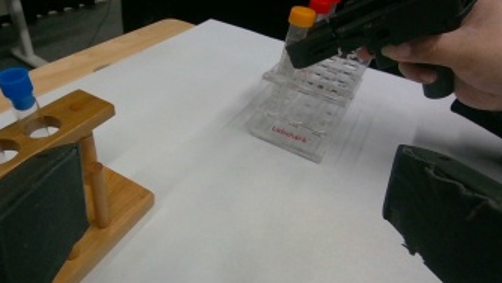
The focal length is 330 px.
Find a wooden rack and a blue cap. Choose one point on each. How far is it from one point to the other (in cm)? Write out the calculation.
Wooden rack: pixel (119, 199), depth ≈ 25.3 cm
Blue cap: pixel (12, 77), depth ≈ 17.9 cm
Difference across the image ≈ 8.9 cm
Depth difference = 25.3 - 17.9 = 7.4 cm
Total distance = √(difference across the image² + depth difference²) = √(8.9² + 7.4²) = 11.6 cm
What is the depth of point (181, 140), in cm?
33.9
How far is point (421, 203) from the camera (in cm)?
7.7
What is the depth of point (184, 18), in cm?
147.4
